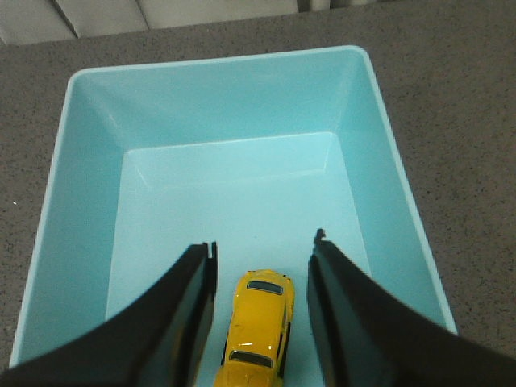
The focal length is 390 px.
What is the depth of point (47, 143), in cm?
41.2
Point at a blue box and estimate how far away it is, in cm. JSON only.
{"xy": [246, 153], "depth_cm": 39.3}
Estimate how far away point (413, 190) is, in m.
0.37
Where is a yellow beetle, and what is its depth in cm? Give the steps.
Pixel: (255, 350)
Opposite edges: (230, 326), (289, 335)
Size in the image = sqrt((289 - 230)**2 + (335 - 326)**2) = 60 px
True size ~ 4.3 cm
Depth = focal length * true size / size in the image = 390 * 4.3 / 60 = 27.9 cm
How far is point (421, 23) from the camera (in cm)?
48.9
